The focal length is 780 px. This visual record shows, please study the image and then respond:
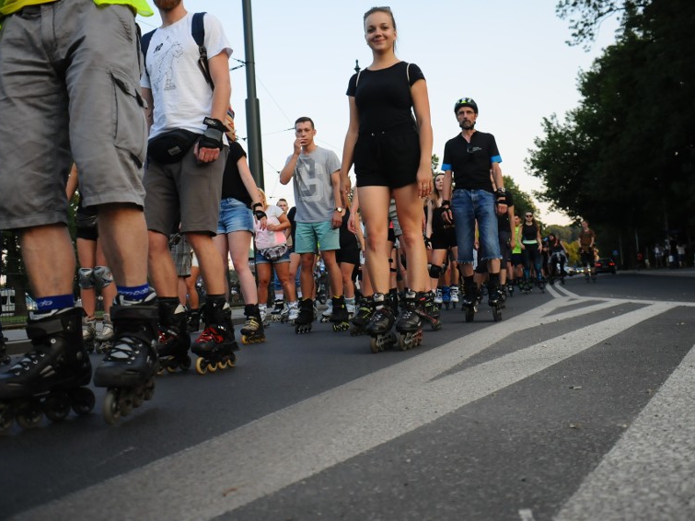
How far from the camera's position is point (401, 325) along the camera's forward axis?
5311 millimetres

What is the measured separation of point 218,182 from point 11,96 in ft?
5.49

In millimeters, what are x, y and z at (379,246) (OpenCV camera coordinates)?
(242, -107, 5882)

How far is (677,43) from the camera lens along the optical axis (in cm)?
2530

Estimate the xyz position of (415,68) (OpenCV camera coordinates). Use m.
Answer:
(0.51, -1.44, 5.90)

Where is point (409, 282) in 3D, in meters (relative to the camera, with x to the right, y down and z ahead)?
(0.46, 0.16, 5.83)

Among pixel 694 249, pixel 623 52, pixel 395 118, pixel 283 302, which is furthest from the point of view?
pixel 694 249

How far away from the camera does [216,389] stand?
3.70 meters

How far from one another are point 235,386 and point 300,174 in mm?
5694

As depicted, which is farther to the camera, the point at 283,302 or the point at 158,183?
the point at 283,302

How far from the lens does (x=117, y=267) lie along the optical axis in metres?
3.20

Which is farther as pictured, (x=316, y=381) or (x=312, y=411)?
(x=316, y=381)

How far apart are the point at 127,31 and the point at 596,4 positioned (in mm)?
28886

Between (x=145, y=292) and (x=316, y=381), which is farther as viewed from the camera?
(x=316, y=381)

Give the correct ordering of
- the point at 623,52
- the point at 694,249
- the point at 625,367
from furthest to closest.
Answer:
the point at 694,249 → the point at 623,52 → the point at 625,367

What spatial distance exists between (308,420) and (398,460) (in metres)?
0.69

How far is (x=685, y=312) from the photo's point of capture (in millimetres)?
7108

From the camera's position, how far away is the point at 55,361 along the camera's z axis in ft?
9.42

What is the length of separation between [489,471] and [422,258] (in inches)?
159

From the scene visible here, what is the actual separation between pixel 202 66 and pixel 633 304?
623cm

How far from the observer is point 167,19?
195 inches

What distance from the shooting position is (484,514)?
64.2 inches

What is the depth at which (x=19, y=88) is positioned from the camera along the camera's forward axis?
3111 mm
